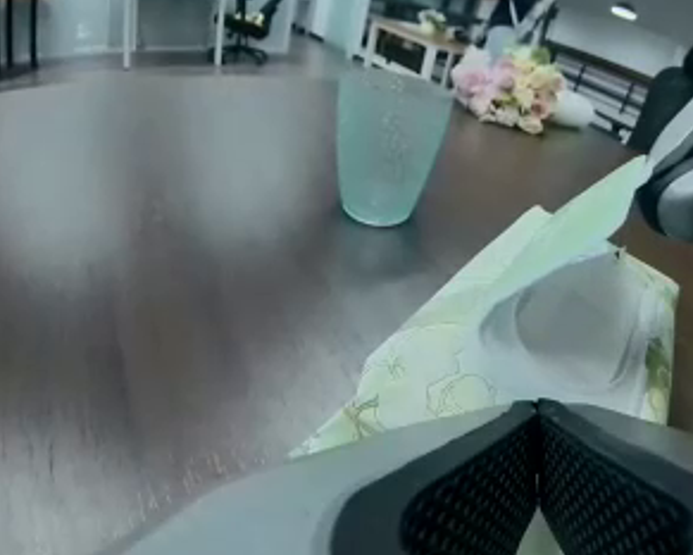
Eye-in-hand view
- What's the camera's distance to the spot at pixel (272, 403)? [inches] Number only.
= 6.3
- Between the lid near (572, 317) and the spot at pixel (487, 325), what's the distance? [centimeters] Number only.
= 4.0
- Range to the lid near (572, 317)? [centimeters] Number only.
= 12.8
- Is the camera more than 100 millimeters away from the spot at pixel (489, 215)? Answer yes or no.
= Yes.
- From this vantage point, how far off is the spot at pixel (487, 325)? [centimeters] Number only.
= 12.7
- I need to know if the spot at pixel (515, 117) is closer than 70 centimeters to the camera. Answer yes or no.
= Yes.
